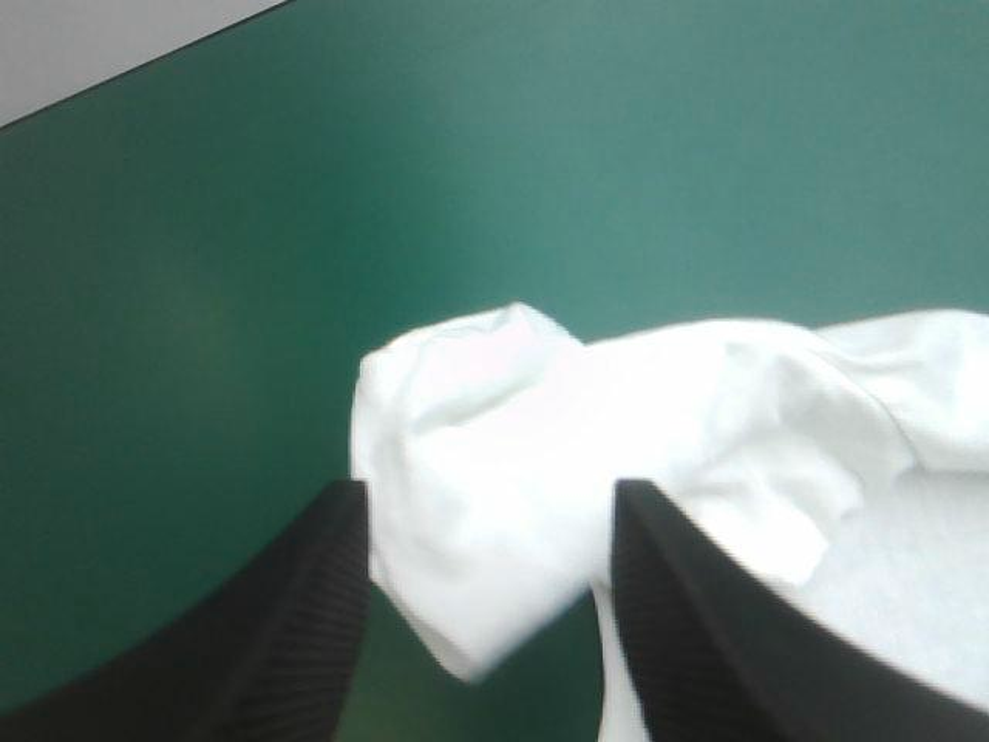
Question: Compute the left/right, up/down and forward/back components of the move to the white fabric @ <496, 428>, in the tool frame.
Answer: right 0.2 centimetres; down 4.6 centimetres; forward 12.2 centimetres

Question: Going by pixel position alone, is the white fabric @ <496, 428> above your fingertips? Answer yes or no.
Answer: yes

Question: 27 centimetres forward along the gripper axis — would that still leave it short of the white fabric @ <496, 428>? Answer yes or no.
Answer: no

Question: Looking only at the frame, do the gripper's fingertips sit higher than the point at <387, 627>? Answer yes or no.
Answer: yes

